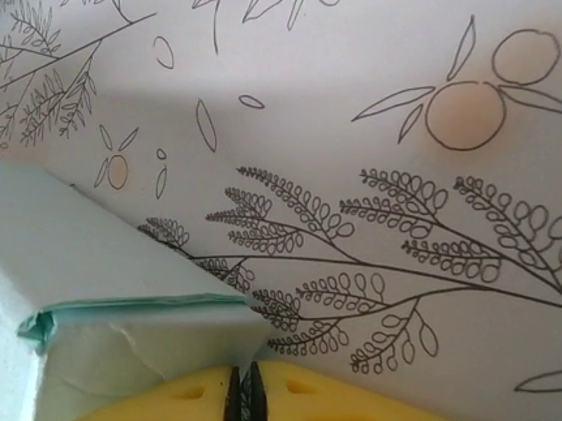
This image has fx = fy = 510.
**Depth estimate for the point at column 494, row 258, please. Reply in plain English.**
The distance from the camera to the point at column 494, row 258 comes out to 3.0 inches.

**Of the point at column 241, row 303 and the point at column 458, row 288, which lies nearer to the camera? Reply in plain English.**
In this photo, of the point at column 241, row 303 and the point at column 458, row 288, the one closer to the camera is the point at column 458, row 288.

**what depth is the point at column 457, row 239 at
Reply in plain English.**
Along the camera's viewing axis, the point at column 457, row 239 is 3.1 inches out.

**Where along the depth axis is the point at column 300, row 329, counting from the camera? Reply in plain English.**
The scene depth at the point at column 300, row 329 is 3.8 inches.

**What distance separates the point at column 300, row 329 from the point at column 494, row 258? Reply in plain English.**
The point at column 494, row 258 lies at a distance from the point at column 300, row 329 of about 1.5 inches.

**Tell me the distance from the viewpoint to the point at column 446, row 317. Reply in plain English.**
By my estimate, the point at column 446, row 317 is 3.1 inches from the camera.

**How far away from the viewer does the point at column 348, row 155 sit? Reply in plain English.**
Along the camera's viewing axis, the point at column 348, row 155 is 3.5 inches out.

